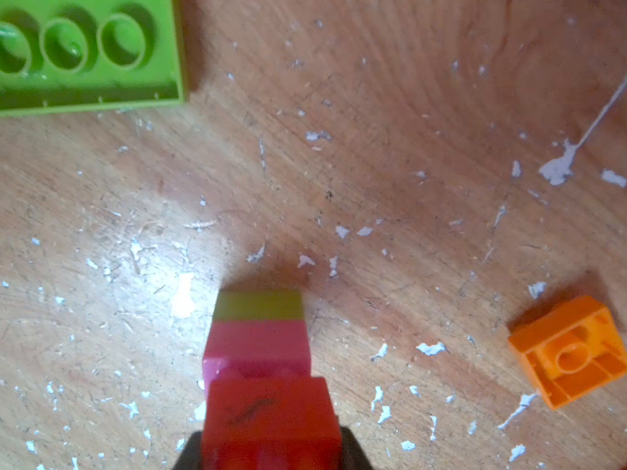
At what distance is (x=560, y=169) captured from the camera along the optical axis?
0.446 feet

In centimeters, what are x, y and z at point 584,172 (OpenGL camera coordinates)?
(9.3, 2.0, -13.7)

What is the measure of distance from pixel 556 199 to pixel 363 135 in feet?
0.242

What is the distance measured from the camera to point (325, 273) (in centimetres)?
13.8

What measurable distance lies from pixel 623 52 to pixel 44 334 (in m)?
0.225

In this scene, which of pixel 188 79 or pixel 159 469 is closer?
pixel 188 79

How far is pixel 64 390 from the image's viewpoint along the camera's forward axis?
0.141 metres

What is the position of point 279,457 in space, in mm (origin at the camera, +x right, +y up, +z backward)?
(-8, -46, -77)

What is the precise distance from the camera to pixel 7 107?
100 mm

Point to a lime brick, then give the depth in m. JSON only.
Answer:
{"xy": [261, 305], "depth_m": 0.126}

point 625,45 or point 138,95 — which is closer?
point 138,95

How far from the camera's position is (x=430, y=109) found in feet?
0.406

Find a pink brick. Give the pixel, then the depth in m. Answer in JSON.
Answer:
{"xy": [256, 345], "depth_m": 0.105}

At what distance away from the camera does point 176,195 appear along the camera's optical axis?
12.2 centimetres

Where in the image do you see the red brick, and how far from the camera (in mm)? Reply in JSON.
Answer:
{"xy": [271, 419], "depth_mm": 81}

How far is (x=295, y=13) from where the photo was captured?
0.110 metres

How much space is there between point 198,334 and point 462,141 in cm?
11.8

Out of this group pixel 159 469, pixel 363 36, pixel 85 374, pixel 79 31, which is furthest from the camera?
pixel 159 469

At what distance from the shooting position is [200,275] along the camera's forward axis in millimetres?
132

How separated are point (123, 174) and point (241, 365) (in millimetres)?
73
